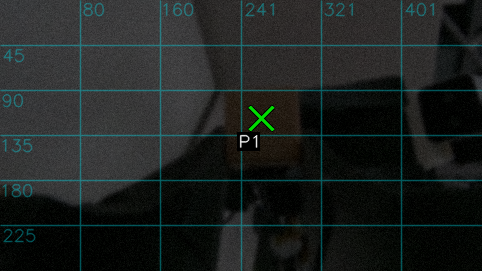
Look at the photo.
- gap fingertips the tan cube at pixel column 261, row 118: 2.0 cm.
